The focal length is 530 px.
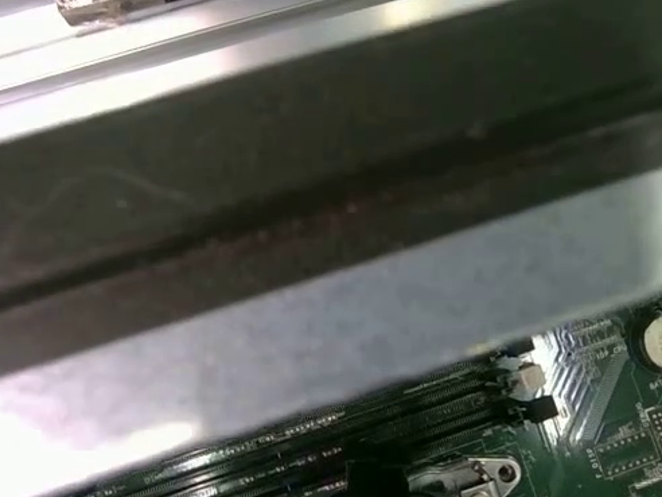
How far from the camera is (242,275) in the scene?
2.9cm

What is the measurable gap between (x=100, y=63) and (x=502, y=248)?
22.9 cm

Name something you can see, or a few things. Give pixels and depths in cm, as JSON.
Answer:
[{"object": "case wall", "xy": [319, 296], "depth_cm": 2.9}]

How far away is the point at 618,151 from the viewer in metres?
0.03

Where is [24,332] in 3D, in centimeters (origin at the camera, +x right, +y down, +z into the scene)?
(-1.6, 0.4, 2.8)

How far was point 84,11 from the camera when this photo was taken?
0.708 feet

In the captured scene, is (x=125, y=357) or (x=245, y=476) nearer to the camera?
(x=125, y=357)

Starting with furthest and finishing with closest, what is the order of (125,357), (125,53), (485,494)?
(125,53) > (485,494) > (125,357)

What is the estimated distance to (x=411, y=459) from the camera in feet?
0.56

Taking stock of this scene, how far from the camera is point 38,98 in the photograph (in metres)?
0.22

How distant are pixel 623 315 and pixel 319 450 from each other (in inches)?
4.44

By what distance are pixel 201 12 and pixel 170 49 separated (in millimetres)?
20

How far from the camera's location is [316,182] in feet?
0.10

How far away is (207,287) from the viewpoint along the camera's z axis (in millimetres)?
29

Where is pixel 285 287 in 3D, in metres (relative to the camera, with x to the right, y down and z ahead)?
(-0.002, 0.002, 0.029)

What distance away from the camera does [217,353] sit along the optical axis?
0.092ft

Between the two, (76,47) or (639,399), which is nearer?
(639,399)
